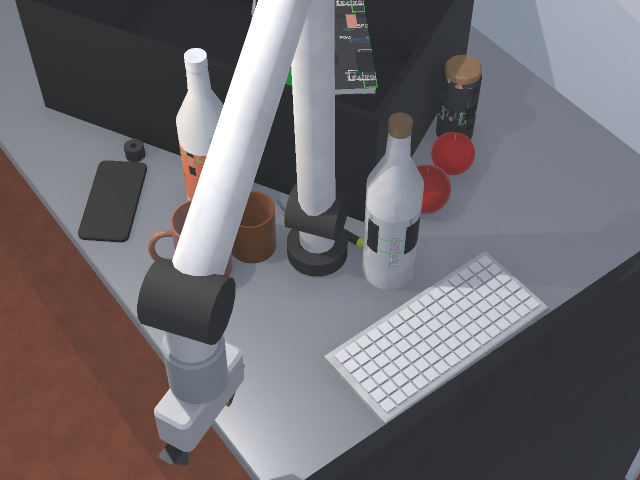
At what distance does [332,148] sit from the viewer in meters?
1.311

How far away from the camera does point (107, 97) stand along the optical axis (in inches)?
63.53

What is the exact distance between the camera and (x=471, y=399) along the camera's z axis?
48.91 inches

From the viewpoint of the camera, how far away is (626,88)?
66.15 inches

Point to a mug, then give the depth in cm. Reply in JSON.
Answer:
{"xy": [257, 237], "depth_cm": 145.6}

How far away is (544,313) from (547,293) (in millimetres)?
38

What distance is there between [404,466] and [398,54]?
0.812m

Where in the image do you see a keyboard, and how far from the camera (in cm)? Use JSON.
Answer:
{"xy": [435, 336], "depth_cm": 139.9}

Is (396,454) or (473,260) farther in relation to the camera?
(473,260)

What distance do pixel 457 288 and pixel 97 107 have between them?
654mm

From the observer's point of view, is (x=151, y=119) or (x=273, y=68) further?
(x=151, y=119)

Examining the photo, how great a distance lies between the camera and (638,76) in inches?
64.74

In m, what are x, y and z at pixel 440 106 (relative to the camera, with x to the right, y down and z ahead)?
(0.191, -0.211, 1.611)

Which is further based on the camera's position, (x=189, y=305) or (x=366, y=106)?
(x=366, y=106)

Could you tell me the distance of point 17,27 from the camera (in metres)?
1.842

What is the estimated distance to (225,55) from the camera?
1.789 metres

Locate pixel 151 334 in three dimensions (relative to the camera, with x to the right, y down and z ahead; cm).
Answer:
(-23.5, 13.2, 142.2)

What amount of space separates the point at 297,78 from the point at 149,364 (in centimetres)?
139.9

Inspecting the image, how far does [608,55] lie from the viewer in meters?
1.678
